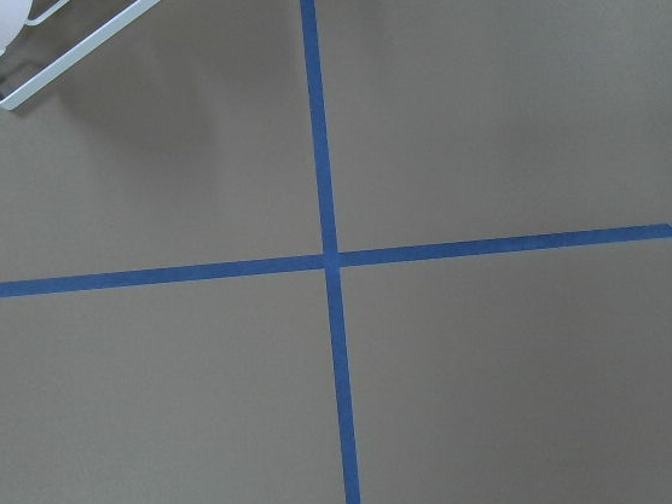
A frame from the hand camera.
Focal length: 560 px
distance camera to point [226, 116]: 38 cm
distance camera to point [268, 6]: 38 cm
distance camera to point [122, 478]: 38 cm
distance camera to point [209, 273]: 38 cm
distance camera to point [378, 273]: 38 cm
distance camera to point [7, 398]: 37 cm
